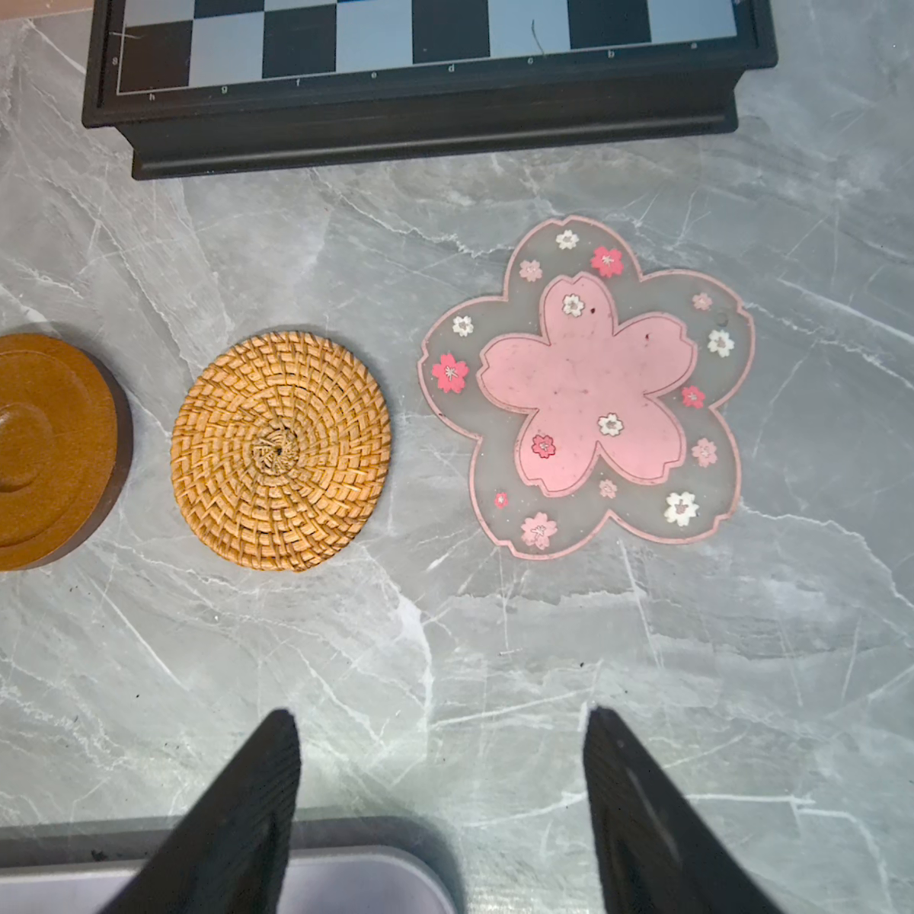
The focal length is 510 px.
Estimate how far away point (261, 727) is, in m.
0.087
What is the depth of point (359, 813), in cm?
21.8
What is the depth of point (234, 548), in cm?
23.6
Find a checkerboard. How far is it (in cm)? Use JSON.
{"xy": [186, 43], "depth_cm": 24.7}
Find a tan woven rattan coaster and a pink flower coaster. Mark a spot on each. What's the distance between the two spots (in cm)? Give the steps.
Tan woven rattan coaster: at (282, 429), depth: about 24.4 cm
Pink flower coaster: at (602, 359), depth: about 24.1 cm
Offset across the image: about 15.4 cm
Depth offset = 24.4 - 24.1 = 0.3 cm
Total distance = sqrt(offset across the image^2 + depth offset^2) = sqrt(15.4^2 + 0.3^2) = 15.4 cm
